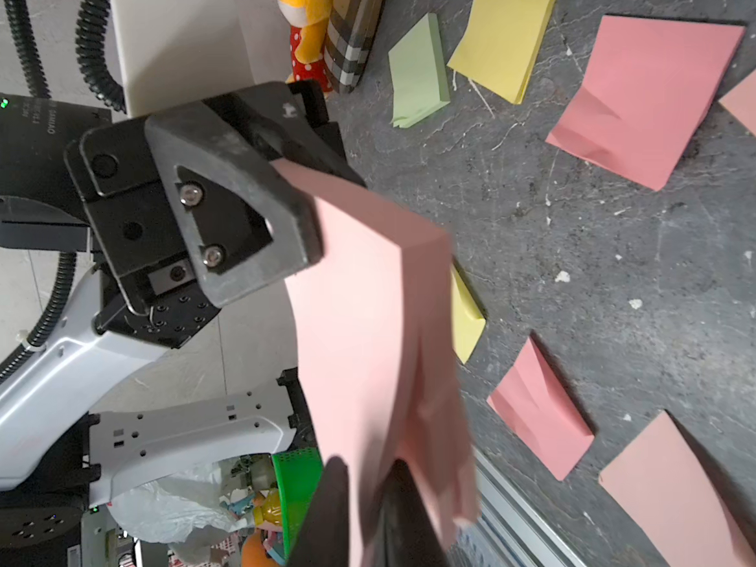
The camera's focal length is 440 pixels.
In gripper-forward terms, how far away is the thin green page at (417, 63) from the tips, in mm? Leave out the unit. 383
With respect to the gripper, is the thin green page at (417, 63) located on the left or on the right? right
